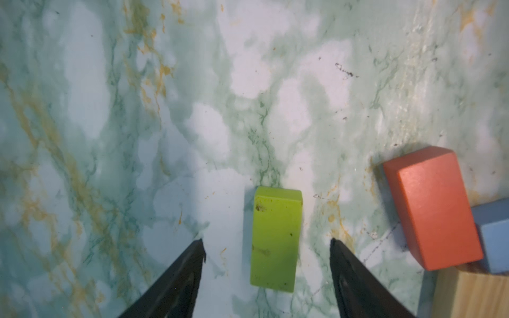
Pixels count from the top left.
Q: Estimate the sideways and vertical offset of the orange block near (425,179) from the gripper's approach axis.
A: To line the gripper up with the orange block near (425,179) in its own frame, it should move 83 mm to the right and 34 mm up.
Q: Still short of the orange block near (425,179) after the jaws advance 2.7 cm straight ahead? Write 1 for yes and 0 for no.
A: 0
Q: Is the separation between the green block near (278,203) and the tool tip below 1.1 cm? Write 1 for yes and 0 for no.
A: 0
